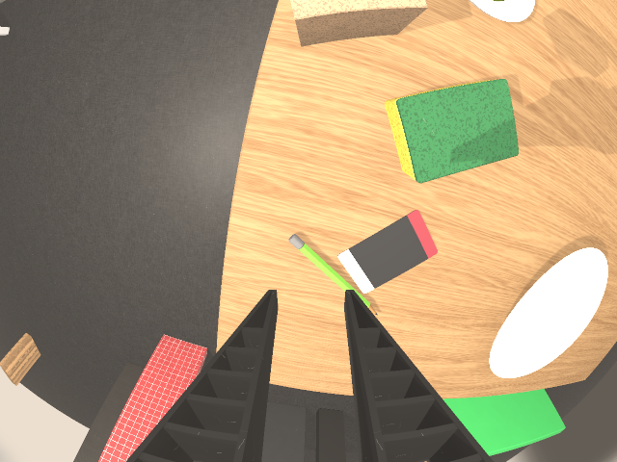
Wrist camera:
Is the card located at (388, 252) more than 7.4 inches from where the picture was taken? yes
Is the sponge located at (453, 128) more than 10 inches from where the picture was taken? no
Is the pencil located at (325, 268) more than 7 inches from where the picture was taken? yes
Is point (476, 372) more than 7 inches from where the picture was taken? yes
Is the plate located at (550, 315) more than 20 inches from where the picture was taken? no
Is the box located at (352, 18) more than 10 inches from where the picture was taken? no
